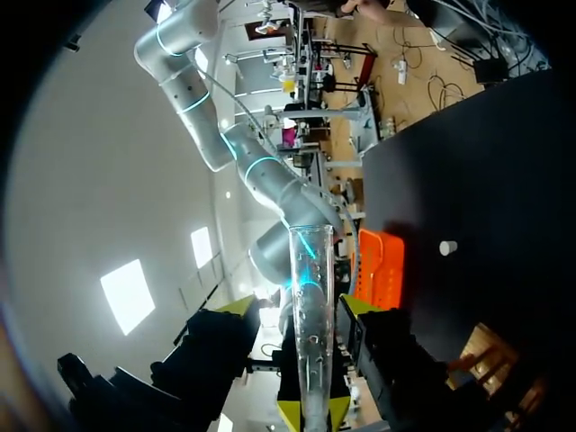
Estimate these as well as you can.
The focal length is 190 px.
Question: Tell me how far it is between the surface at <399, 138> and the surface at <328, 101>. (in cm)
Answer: Roughly 432.0 centimeters in a straight line.

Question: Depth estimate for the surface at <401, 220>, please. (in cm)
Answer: About 39.6 centimeters.

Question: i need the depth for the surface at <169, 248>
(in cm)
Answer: That's 208.9 centimeters.

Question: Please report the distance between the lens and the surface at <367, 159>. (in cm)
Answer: Somewhere near 55.3 centimeters.

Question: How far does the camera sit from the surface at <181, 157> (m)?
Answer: 2.441 meters from the camera.

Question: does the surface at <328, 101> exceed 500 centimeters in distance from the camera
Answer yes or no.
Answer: No

